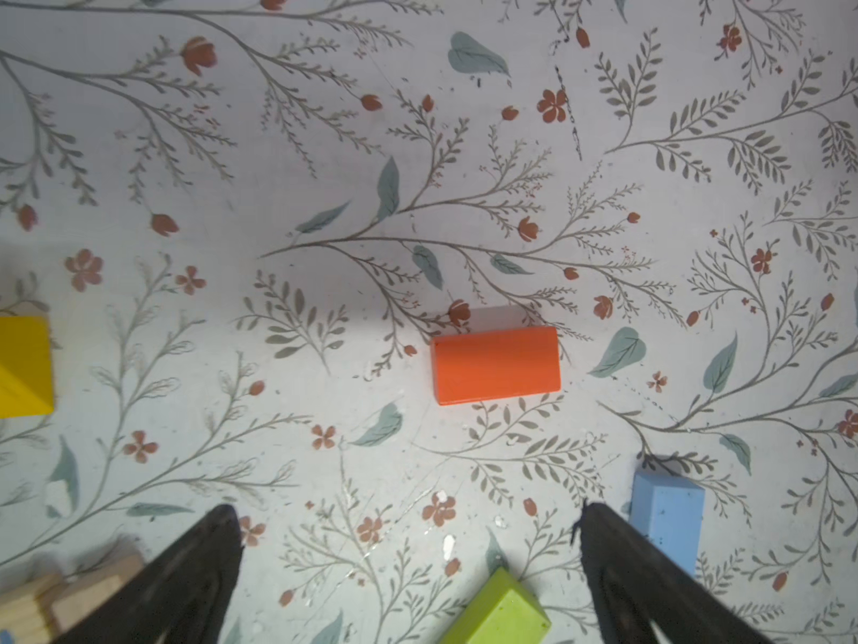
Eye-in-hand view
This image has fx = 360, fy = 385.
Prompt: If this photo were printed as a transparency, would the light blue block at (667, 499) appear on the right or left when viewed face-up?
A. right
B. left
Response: A

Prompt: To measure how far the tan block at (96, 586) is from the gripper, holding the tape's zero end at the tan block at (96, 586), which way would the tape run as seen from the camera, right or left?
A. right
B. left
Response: A

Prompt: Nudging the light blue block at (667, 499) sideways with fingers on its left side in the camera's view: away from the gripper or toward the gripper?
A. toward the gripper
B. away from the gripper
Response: B

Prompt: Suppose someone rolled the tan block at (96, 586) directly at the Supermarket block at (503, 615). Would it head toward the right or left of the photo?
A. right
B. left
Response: A

